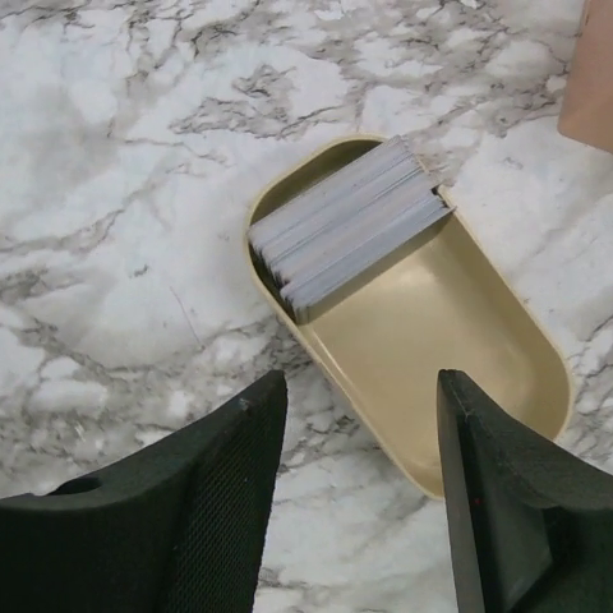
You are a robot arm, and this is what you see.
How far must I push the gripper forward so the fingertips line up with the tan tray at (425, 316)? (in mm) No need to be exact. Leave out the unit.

118

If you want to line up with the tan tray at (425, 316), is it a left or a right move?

right

